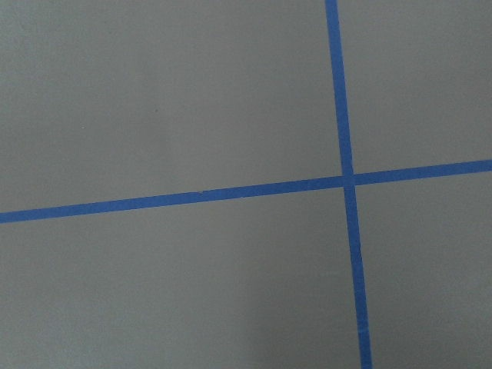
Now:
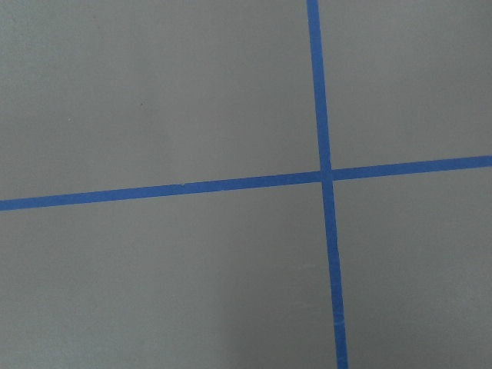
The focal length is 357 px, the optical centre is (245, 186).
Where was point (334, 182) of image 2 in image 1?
[356, 187]
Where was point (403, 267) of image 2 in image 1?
[428, 273]
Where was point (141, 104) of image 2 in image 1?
[155, 110]
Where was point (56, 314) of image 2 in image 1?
[75, 325]
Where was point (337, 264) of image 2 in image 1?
[361, 270]
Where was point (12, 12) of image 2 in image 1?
[21, 19]
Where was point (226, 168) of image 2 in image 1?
[244, 175]
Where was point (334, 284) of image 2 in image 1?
[357, 290]
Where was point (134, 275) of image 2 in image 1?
[153, 285]
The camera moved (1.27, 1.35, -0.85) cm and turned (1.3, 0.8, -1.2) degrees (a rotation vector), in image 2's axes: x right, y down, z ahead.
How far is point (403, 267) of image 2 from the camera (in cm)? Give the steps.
Same point in image 1: (428, 273)
Lens distortion: small
Without the rotation = (428, 273) rotated by (-1.3, -0.8, 1.2) degrees = (421, 285)
Shift in x = 421 - 403 = 18 px
Pixels from centre = 421 - 245 = 176 px
Depth = (focal length · move right - pixels from centre · move ahead) / shift = (357 · 1.27 - 176 · (-0.85)) / 18 = (453.39 - (-149.6)) / 18 = 602.99 / 18 = 33.5 cm
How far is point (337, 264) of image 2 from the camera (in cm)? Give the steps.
Same point in image 1: (361, 270)
Lens distortion: small
Without the rotation = (361, 270) rotated by (-1.3, -0.8, 1.2) degrees = (354, 281)
Shift in x = 354 - 337 = 17 px
Pixels from centre = 354 - 245 = 109 px
Depth = (focal length · move right - pixels from centre · move ahead) / shift = (357 · 1.27 - 109 · (-0.85)) / 17 = (453.39 - (-92.65)) / 17 = 546.04 / 17 = 32.1 cm
